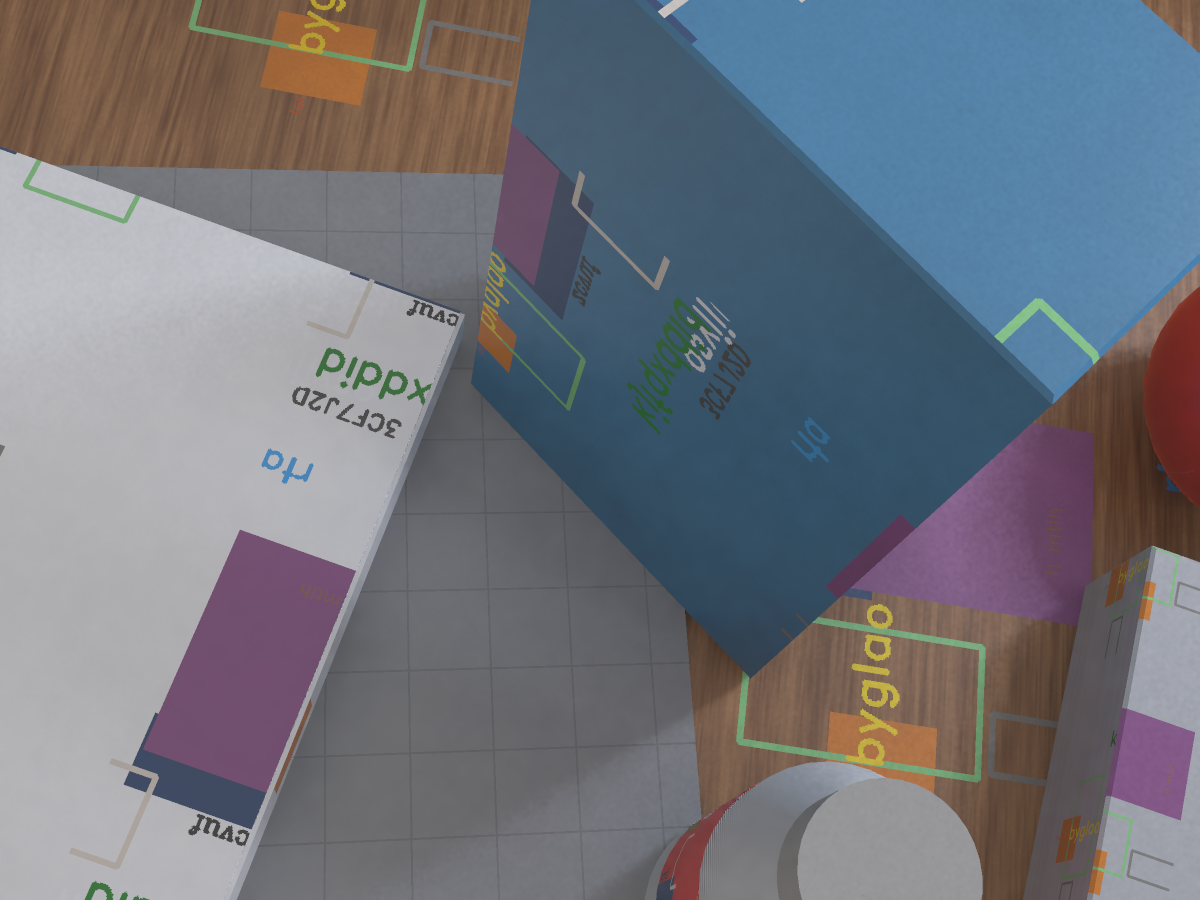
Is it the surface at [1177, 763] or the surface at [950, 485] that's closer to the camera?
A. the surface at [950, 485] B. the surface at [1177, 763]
A
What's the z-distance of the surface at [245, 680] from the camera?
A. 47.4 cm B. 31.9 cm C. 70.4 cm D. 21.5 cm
B
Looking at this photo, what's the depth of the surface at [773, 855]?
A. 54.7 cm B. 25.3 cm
B
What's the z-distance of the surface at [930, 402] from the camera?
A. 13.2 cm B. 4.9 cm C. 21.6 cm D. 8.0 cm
C
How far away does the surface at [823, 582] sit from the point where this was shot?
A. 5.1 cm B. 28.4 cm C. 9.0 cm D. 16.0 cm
B
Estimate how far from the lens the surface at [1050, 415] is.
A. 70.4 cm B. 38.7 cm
B
